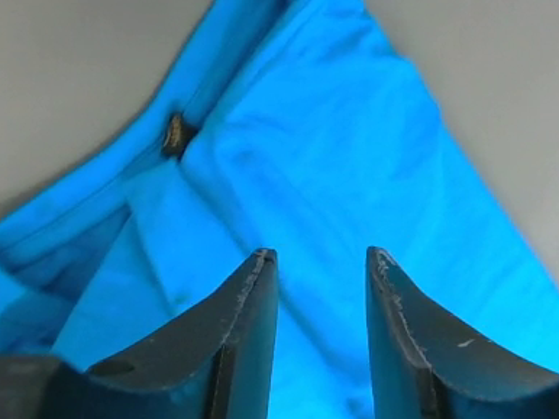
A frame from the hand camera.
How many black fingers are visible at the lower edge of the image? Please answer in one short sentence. Two black fingers are visible.
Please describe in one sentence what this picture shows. The picture shows a bright blue fabric item, which appears to be a garment with a small dark tag, lying on a plain greyish surface beneath a black gripper.
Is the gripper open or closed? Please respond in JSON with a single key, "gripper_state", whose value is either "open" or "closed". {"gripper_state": "open"}
What's the length of the vector from point <238, 67> to the blue t-shirt at pixel <323, 174>? Measure in inches. roughly 2.4 in
Can you tell how far point <149, 13> is from the camera? Measure in inches. roughly 8.6 in
Depth of the blue t-shirt at pixel <323, 174> from the viewer? Measure in inches. roughly 9.8 in
